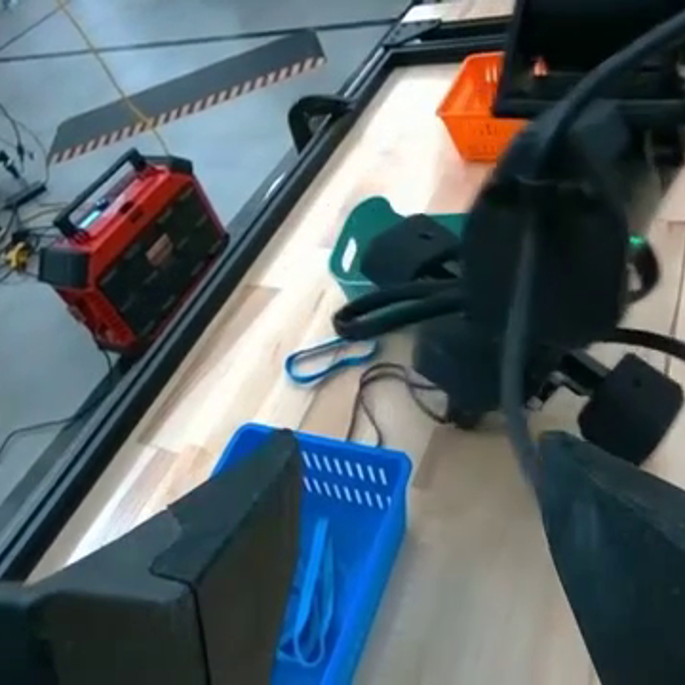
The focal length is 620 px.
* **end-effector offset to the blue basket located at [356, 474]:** 1.6 cm left, 13.1 cm down and 20.8 cm forward
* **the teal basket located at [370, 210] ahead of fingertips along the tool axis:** 39.9 cm
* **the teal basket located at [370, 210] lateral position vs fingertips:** 0.8 cm left
